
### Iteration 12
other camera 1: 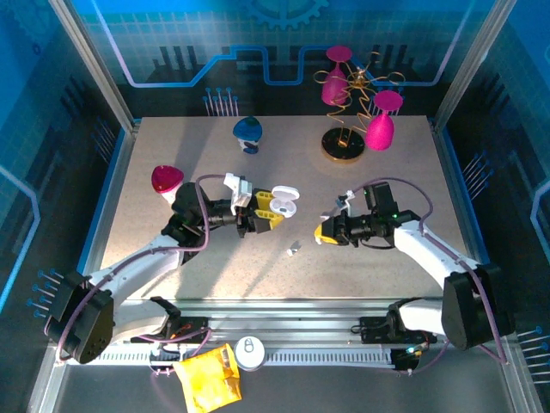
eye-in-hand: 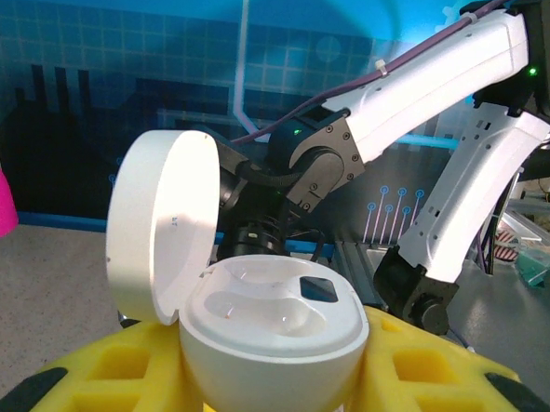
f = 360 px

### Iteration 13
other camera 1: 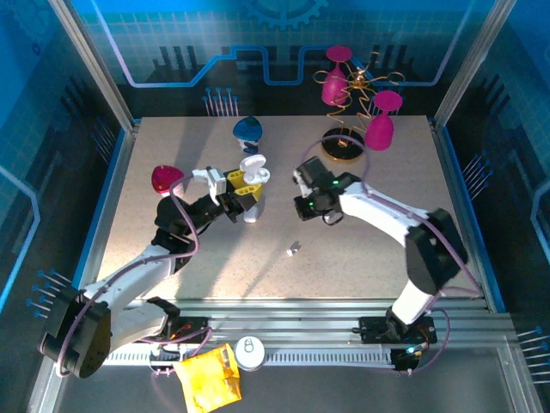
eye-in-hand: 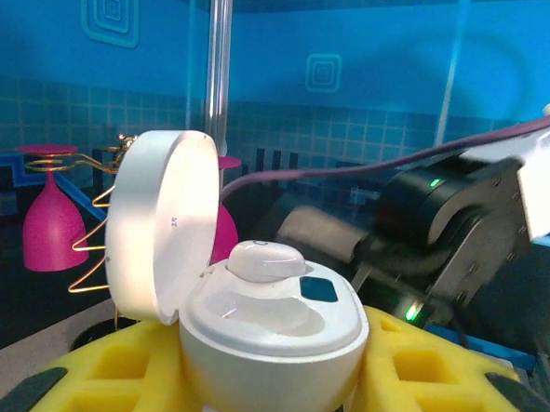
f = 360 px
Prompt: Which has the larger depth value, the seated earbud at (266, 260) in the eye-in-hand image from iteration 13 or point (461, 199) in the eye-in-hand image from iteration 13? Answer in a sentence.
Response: Measured from the camera, the farther of the seated earbud at (266, 260) in the eye-in-hand image from iteration 13 and point (461, 199) in the eye-in-hand image from iteration 13 is point (461, 199) in the eye-in-hand image from iteration 13.

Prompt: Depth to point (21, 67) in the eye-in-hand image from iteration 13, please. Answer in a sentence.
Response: Point (21, 67) in the eye-in-hand image from iteration 13 appears at a camera distance of 20 inches.

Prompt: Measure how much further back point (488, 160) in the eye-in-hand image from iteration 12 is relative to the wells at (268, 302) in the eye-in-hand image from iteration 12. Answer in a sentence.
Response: Seen from the camera, point (488, 160) in the eye-in-hand image from iteration 12 lies further off than the wells at (268, 302) in the eye-in-hand image from iteration 12 by about 11 inches.

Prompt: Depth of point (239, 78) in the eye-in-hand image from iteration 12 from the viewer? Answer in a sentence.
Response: The distance between the camera and point (239, 78) in the eye-in-hand image from iteration 12 comes out to 26 inches.

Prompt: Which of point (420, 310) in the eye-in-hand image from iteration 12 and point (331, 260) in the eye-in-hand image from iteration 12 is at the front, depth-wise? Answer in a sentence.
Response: Point (420, 310) in the eye-in-hand image from iteration 12 and point (331, 260) in the eye-in-hand image from iteration 12 differ in depth, and the closer of them is point (420, 310) in the eye-in-hand image from iteration 12.

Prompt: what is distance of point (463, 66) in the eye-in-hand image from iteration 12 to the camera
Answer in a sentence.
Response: The distance between the lens and point (463, 66) in the eye-in-hand image from iteration 12 is 12 inches.

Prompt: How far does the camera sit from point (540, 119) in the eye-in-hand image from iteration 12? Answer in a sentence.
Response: From the lens, point (540, 119) in the eye-in-hand image from iteration 12 is about 14 inches away.

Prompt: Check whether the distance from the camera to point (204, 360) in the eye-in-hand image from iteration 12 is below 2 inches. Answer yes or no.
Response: No.

